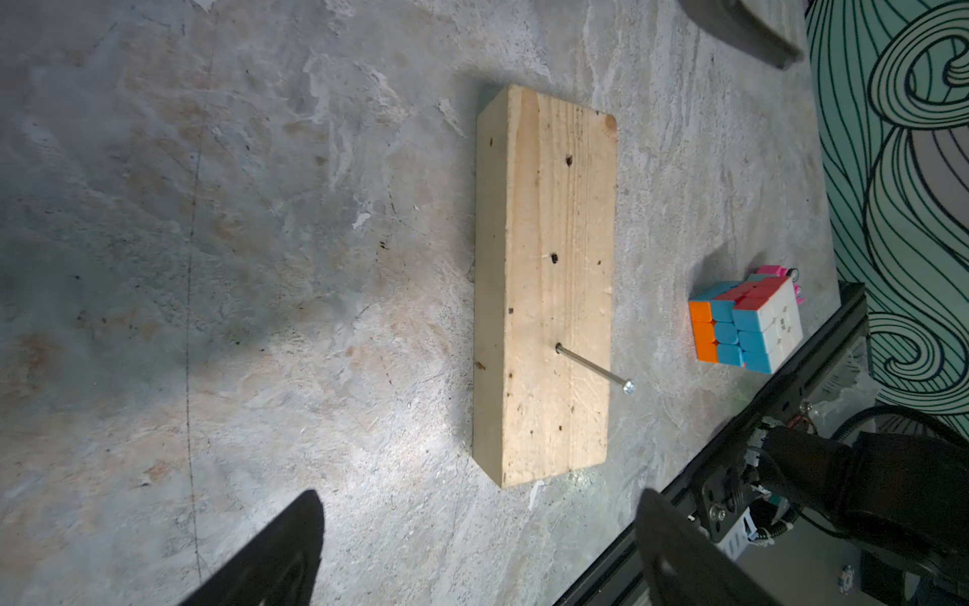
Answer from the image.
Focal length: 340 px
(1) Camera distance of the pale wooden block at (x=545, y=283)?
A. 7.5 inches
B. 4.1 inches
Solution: A. 7.5 inches
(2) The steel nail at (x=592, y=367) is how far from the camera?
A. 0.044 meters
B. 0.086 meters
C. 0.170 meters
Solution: C. 0.170 meters
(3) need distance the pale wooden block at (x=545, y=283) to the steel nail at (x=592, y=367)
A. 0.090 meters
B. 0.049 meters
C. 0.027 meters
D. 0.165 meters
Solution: B. 0.049 meters
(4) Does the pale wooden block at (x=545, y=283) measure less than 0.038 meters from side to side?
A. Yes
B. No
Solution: B. No
